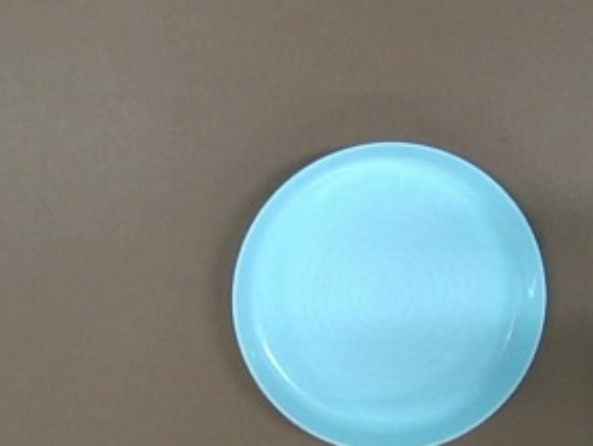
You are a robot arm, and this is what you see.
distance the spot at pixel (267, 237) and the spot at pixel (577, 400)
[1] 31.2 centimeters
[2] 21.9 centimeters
[2] 21.9 centimeters
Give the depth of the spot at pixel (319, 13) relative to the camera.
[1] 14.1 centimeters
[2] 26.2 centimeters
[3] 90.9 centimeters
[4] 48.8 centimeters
[4] 48.8 centimeters
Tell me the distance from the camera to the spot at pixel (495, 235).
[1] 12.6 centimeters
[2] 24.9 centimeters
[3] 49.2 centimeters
[3] 49.2 centimeters
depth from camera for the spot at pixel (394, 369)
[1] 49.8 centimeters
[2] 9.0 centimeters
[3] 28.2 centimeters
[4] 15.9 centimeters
[1] 49.8 centimeters
